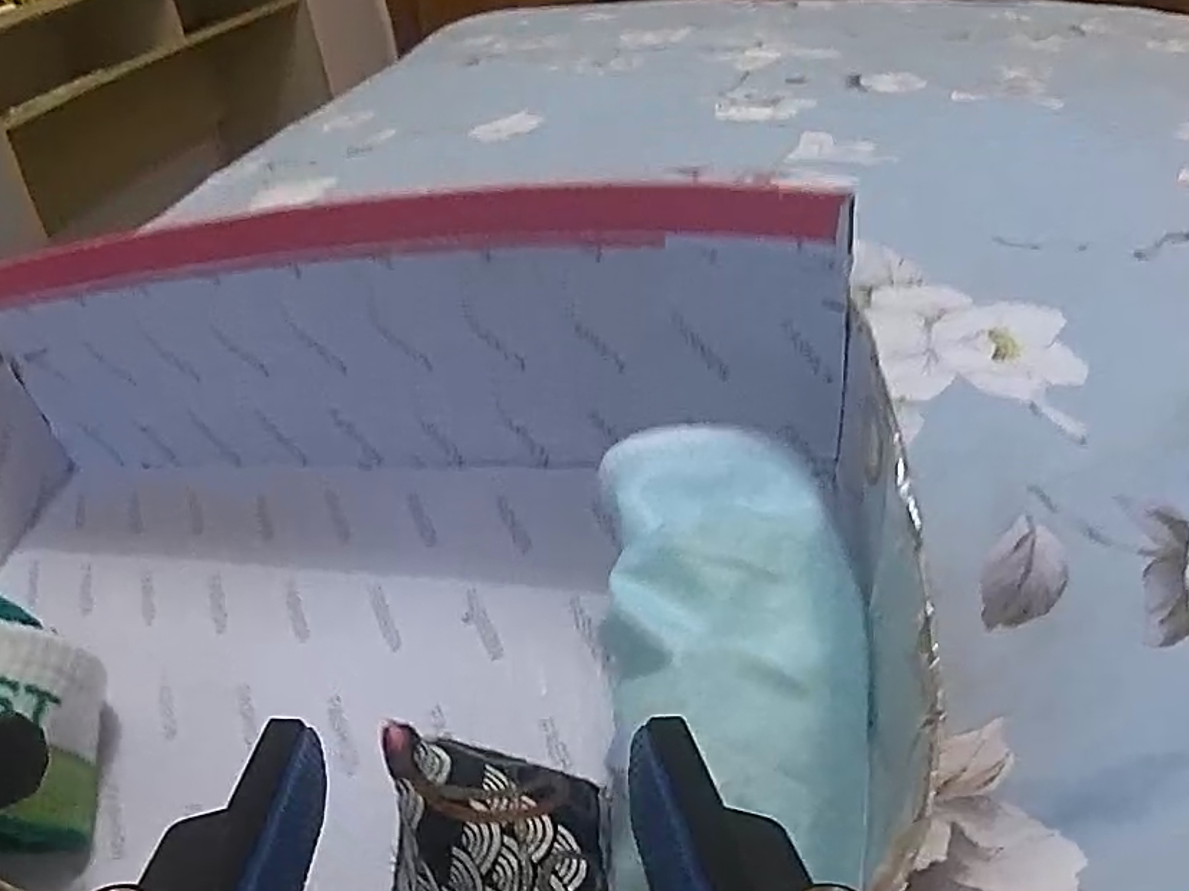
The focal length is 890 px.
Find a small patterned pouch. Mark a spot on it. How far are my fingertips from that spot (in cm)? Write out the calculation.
Where the fingertips would meet: at (489, 758), depth ≈ 12.9 cm
Small patterned pouch: at (499, 863), depth ≈ 13.7 cm
Ahead = object depth - fingertip depth = 13.7 - 12.9 = 0.8 cm
Right of the fingertips ≈ 0.2 cm
Down from the fingertips ≈ 2.1 cm
Distance = √(ahead² + right² + down²) = √(0.8² + 0.2² + 2.1²) = 2.3 cm
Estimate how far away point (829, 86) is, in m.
0.58
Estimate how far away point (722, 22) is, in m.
0.88
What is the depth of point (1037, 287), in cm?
29.9
